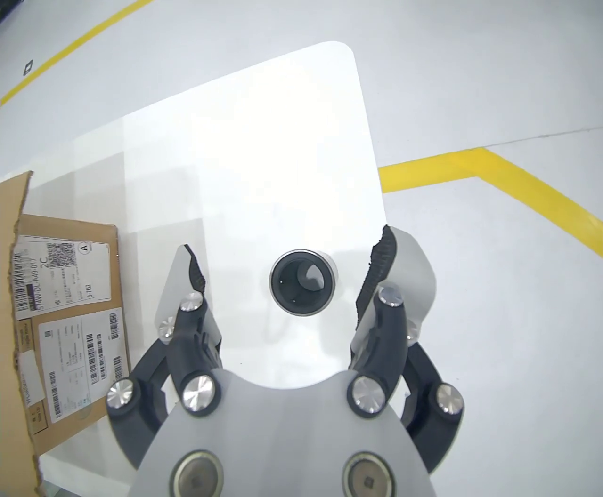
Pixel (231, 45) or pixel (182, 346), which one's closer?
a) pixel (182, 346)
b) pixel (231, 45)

a

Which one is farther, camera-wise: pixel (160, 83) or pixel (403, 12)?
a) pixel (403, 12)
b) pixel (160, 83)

b

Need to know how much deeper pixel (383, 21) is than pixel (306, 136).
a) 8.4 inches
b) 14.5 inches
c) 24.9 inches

c

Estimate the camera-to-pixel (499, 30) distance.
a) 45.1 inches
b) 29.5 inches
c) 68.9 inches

b

